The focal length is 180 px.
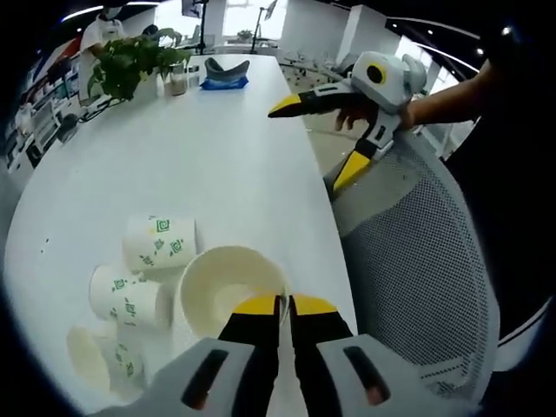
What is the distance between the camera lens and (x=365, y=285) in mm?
241

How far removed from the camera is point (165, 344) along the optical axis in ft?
0.457

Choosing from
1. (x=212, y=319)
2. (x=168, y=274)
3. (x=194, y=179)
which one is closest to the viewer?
(x=212, y=319)

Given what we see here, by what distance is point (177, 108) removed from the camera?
44.3 cm

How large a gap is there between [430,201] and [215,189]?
325 mm

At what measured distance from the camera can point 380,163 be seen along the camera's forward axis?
0.269 metres

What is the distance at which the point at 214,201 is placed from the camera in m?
0.271

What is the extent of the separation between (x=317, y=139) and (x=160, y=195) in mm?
1959

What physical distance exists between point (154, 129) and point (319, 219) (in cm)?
46.3

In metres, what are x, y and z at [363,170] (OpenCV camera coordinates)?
(0.090, -0.042, 0.187)

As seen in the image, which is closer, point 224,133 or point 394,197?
point 394,197

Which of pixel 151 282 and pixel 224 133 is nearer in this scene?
pixel 151 282

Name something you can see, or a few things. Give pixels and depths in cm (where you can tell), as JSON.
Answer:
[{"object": "grey mesh chair", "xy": [417, 261]}, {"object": "potted plant", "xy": [126, 62]}, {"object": "white paper cup", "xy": [228, 291], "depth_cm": 12.4}, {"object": "white table", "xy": [200, 148], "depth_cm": 34.1}]

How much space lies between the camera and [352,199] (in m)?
0.309

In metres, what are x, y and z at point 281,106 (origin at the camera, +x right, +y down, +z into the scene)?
(0.000, -0.135, 0.218)

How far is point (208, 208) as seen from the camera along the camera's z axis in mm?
263

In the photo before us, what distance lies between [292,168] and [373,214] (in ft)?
0.557

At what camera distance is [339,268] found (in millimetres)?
241
